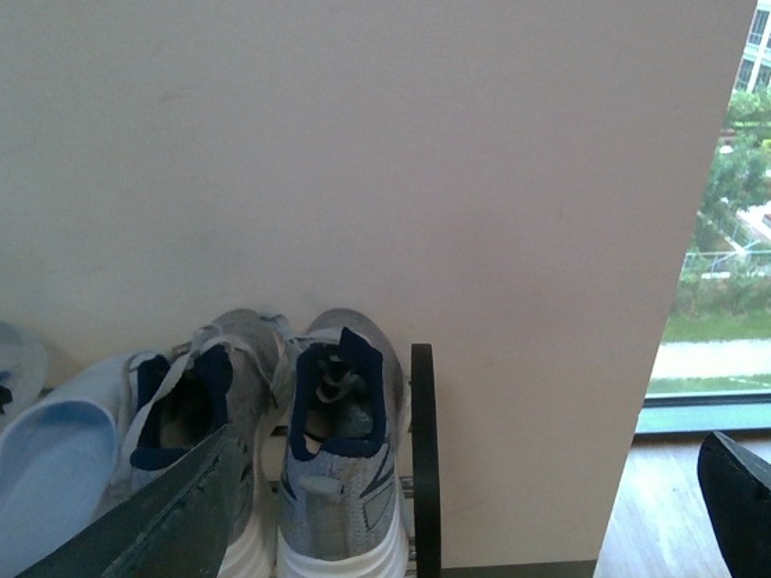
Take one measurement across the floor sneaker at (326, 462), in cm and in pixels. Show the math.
Actual span ≈ 6.9 cm
Edge pixels: (284, 462), (393, 462)
Apparent span = 393 − 284 = 109 px
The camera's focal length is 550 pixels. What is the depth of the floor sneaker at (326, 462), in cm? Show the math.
Depth = focal length × actual span / apparent span = 550 × 6.9 / 109 = 34.8 cm
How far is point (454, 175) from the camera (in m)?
0.456
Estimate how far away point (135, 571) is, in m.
0.068
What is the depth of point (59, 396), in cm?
40.5
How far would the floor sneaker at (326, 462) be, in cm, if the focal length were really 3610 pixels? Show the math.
Depth = focal length × actual span / apparent span = 3610 × 6.9 / 109 = 228.5 cm
